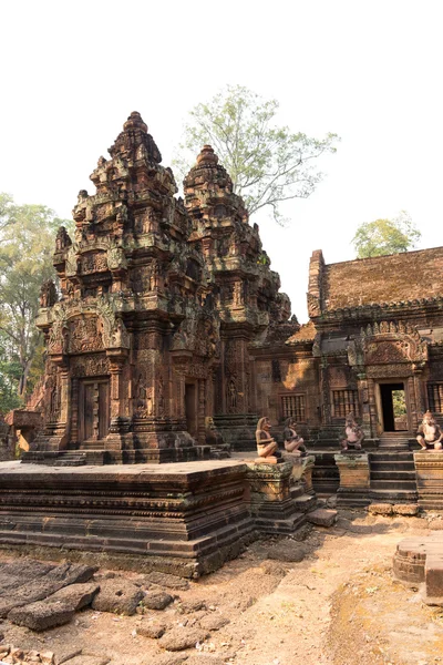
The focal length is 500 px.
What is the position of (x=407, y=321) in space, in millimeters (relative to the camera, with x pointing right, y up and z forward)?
(5405, 307, 14688)

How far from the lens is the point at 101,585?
594 centimetres

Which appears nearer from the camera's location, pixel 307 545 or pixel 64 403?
pixel 307 545

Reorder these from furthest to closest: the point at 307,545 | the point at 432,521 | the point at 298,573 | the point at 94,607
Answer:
the point at 432,521
the point at 307,545
the point at 298,573
the point at 94,607

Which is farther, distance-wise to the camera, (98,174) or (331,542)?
(98,174)

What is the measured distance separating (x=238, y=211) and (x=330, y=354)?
5.81m

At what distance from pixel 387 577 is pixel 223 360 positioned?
31.4 feet

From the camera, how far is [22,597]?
5.46 meters

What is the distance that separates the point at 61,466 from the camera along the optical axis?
1033cm

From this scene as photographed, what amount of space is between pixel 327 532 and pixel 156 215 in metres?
7.82

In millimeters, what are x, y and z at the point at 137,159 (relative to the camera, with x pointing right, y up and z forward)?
(-2016, 4180, 12156)

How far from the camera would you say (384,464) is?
12.2 meters

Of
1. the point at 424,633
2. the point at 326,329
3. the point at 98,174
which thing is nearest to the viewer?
the point at 424,633

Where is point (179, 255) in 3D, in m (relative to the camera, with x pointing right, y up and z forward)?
(-0.98, 1.81, 11.84)

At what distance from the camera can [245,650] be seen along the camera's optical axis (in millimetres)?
4609

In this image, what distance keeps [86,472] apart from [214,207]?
34.9ft

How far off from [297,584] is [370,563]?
4.44 feet

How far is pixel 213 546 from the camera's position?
23.4 ft

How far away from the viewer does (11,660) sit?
4.37 meters

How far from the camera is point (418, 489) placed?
1098 centimetres

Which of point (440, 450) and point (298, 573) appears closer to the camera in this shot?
point (298, 573)

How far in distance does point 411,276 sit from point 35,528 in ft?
43.5

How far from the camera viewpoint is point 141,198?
1177cm
